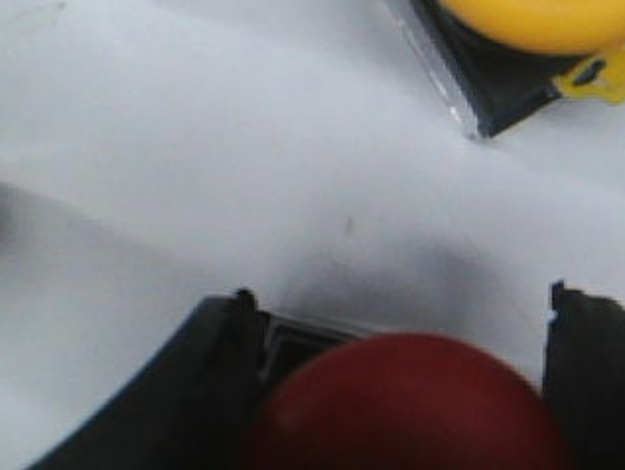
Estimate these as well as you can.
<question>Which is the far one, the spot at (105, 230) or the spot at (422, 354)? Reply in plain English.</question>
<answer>The spot at (105, 230) is deeper.</answer>
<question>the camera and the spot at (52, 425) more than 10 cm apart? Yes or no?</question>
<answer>yes</answer>
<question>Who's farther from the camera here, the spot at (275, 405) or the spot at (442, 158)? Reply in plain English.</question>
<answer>That's the spot at (442, 158).</answer>
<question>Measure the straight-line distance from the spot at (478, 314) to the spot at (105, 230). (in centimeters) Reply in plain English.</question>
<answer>Close to 6.9 cm.</answer>
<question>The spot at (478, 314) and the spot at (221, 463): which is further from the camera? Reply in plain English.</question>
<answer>The spot at (478, 314) is the farther one.</answer>
